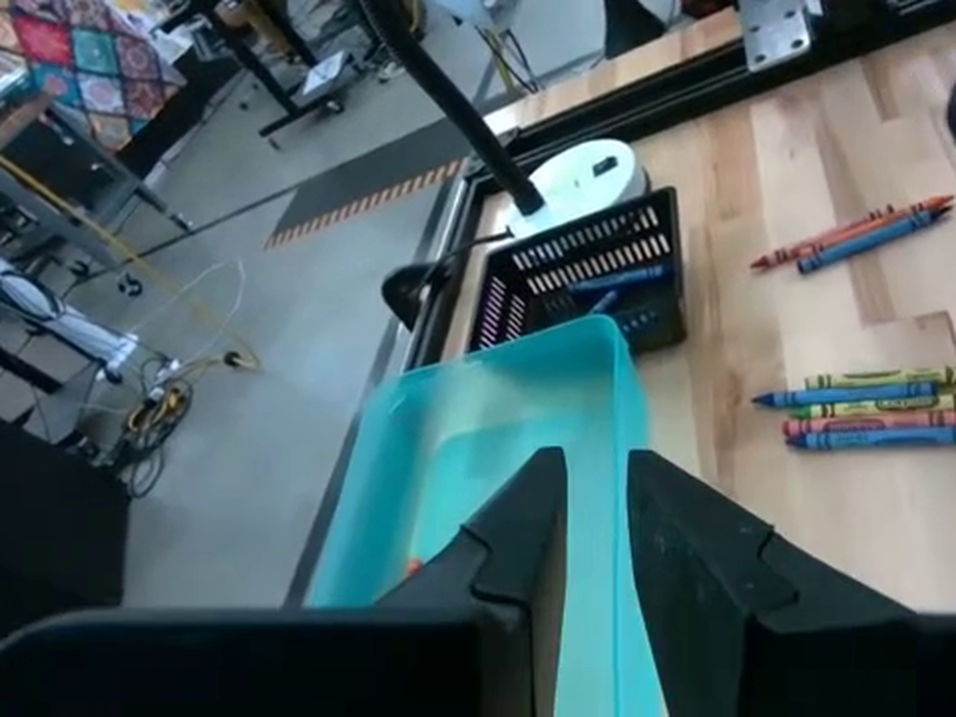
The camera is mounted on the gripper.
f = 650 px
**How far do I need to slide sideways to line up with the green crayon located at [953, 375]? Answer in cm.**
19.5 centimeters right

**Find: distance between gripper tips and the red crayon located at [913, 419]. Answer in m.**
0.269 meters

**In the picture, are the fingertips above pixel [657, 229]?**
no

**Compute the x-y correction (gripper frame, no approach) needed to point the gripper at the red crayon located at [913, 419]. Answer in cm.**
17.3 centimeters right, then 7.8 centimeters down

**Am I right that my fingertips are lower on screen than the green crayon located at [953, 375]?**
yes

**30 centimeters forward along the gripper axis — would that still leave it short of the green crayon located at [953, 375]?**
no

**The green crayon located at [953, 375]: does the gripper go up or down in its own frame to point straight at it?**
down

